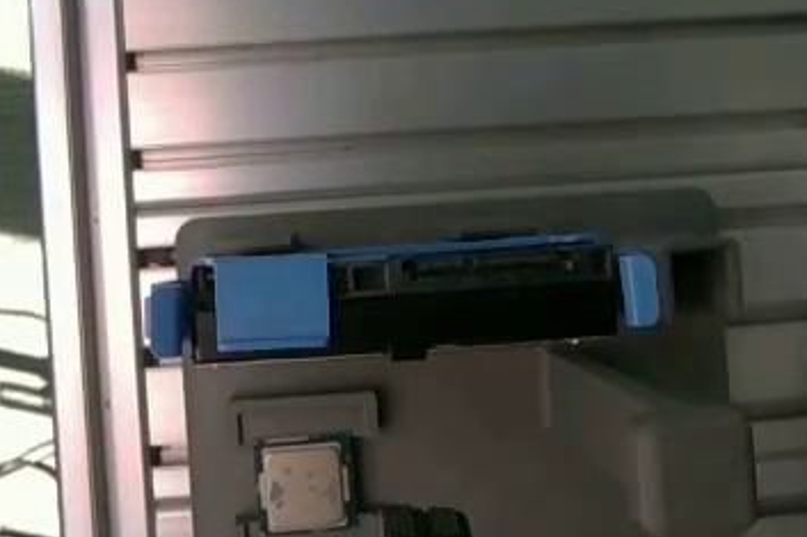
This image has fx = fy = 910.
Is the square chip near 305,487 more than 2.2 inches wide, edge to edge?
no
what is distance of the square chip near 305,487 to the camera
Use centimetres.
approx. 34.5 centimetres
